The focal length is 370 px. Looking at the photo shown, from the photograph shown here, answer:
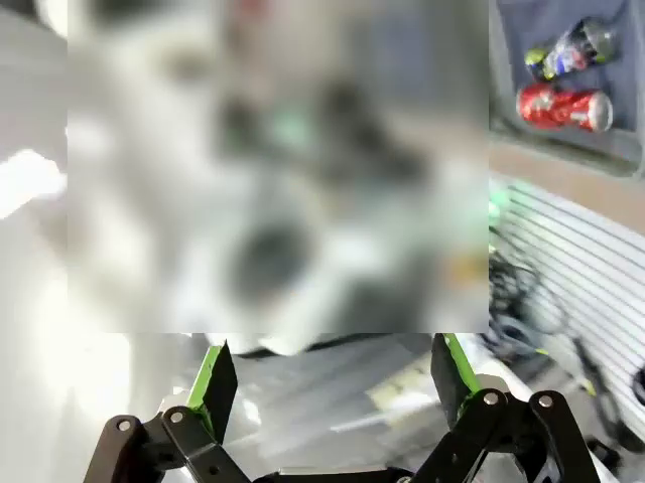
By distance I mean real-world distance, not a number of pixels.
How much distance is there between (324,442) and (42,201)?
7.989 feet

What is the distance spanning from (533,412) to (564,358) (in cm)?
85.9

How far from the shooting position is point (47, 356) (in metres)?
1.584

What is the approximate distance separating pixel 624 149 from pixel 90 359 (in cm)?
251.0

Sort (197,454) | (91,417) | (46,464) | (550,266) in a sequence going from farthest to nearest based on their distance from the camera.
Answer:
(91,417) > (46,464) > (550,266) > (197,454)

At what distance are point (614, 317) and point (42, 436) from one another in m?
2.250

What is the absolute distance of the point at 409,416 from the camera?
2.919ft

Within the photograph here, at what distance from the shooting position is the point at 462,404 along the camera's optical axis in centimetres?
9.9

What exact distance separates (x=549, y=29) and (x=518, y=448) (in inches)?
18.44

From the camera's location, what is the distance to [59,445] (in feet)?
4.445

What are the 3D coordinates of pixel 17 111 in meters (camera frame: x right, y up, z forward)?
(-2.300, 1.056, 1.953)

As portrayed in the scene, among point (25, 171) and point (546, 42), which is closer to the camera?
point (546, 42)

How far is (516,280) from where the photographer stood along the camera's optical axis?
818mm

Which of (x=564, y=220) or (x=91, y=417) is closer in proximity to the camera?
(x=564, y=220)

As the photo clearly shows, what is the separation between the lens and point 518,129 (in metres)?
0.464

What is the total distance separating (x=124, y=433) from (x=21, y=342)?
2.075m

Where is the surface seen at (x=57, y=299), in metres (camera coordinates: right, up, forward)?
(-1.638, -0.307, 1.872)

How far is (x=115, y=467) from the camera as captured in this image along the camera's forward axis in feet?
0.240

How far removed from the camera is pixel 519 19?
36.5 cm

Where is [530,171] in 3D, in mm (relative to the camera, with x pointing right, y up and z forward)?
(322, 121, 494)

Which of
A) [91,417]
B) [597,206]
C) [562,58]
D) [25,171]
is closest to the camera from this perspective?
[562,58]

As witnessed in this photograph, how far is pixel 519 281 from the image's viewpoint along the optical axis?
0.812 metres
